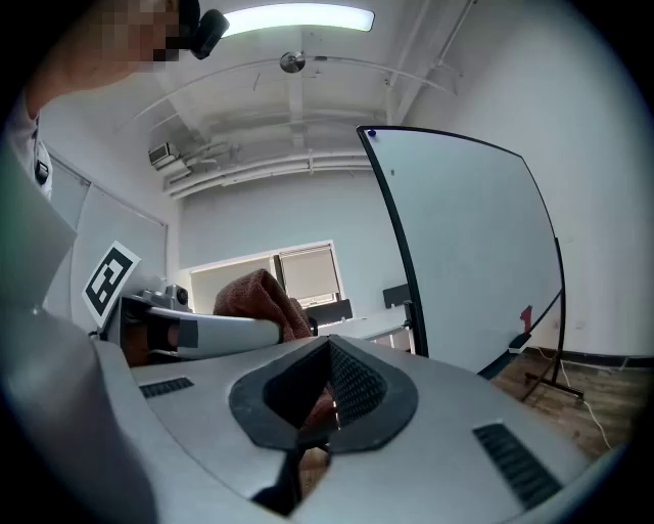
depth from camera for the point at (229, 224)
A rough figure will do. Somewhere near 74 in.
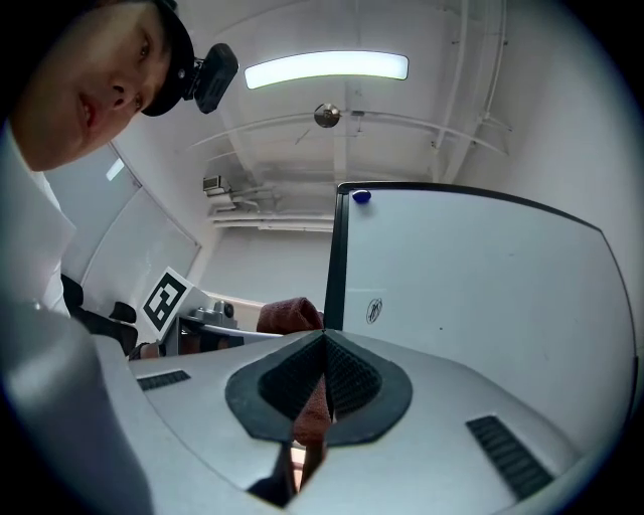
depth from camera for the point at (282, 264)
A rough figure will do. Somewhere near 80 in.
